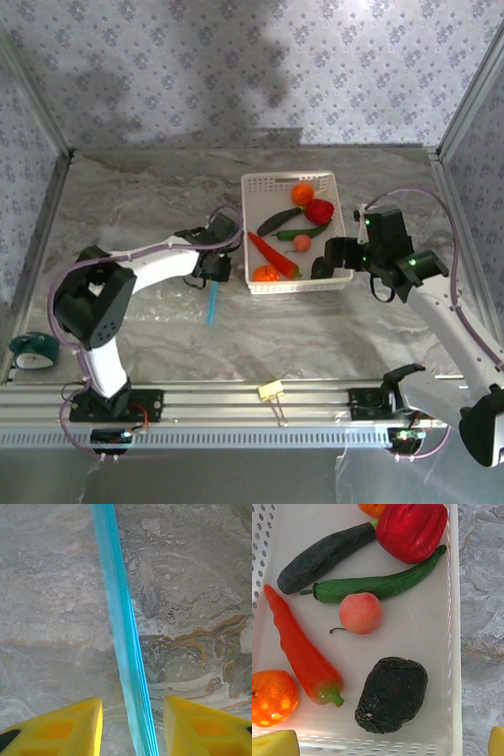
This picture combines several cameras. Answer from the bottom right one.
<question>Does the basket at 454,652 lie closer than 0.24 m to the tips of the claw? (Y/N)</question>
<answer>Y</answer>
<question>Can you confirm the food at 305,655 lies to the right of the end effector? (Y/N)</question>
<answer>N</answer>
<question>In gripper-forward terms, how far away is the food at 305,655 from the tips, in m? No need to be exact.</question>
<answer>0.17</answer>
